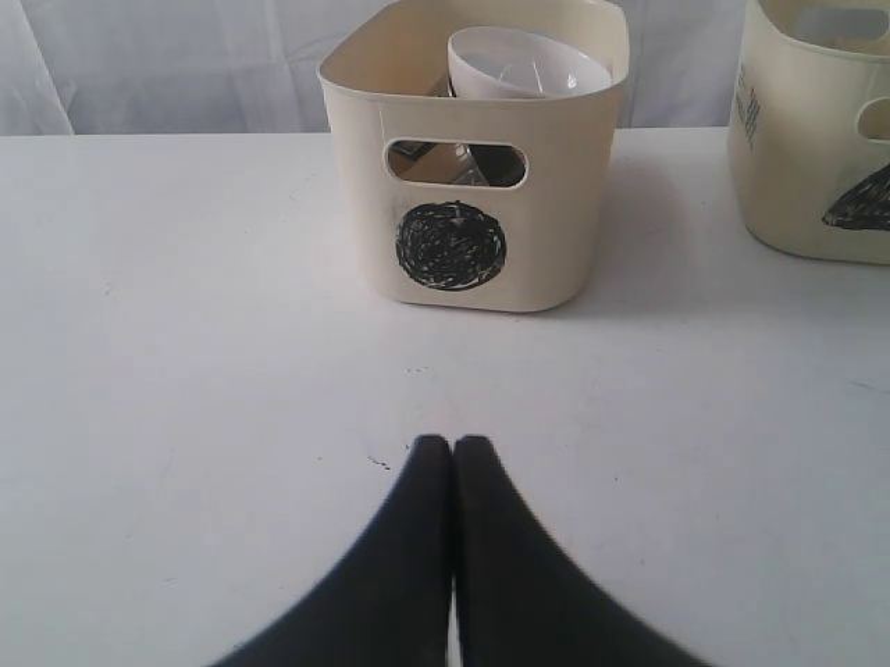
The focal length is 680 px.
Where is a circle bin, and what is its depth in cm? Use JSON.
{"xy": [515, 246], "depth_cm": 40.0}
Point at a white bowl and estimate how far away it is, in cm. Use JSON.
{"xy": [495, 63], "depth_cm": 48.0}
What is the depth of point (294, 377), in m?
0.39
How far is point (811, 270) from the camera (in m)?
0.48
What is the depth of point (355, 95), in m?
0.36
